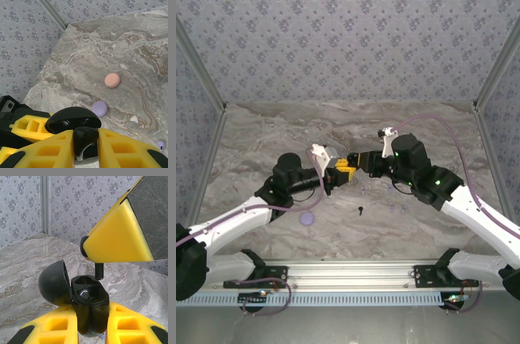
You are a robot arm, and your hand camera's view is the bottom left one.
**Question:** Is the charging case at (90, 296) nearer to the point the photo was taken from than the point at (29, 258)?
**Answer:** Yes

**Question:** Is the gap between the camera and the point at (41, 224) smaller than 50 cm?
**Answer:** No

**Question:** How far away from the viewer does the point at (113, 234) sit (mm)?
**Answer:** ~61 mm

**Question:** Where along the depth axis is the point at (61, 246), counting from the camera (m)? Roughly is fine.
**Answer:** ~0.70 m

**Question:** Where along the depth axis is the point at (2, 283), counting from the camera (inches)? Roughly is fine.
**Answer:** ~17 in

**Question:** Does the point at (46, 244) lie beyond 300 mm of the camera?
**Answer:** Yes

